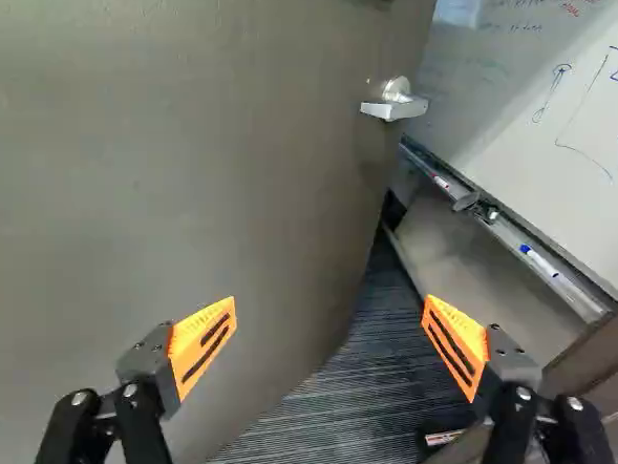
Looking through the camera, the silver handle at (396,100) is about 0.476 meters away.
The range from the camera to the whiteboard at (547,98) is 0.646 meters.
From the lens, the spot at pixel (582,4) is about 0.551 meters away.
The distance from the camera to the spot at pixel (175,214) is 0.366 meters.
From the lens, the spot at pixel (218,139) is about 0.348 meters away.
